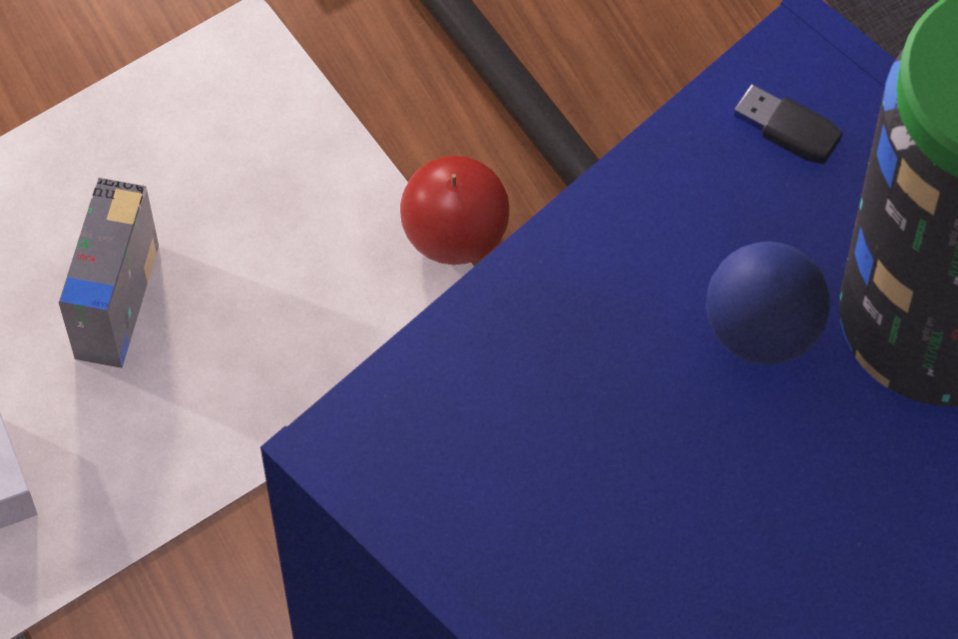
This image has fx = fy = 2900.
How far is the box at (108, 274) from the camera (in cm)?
167.1
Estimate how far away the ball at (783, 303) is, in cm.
92.7
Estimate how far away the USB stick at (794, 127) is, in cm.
101.4
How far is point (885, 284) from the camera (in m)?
0.89
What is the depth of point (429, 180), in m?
1.65
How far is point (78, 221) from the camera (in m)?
1.70
